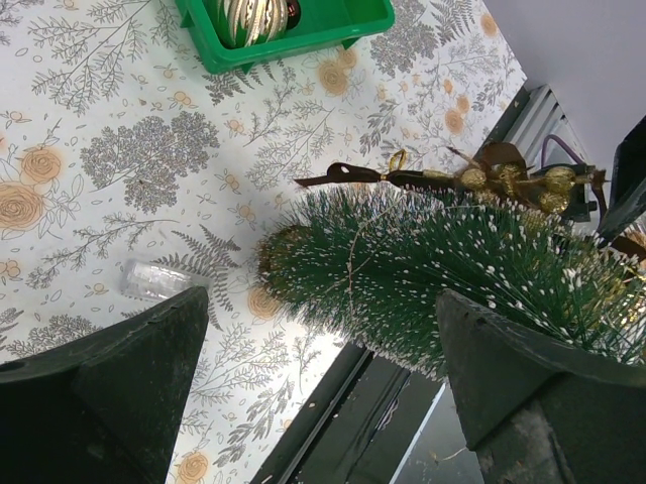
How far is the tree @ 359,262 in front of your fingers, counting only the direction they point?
62 millimetres
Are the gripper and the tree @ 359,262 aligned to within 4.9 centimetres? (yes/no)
no
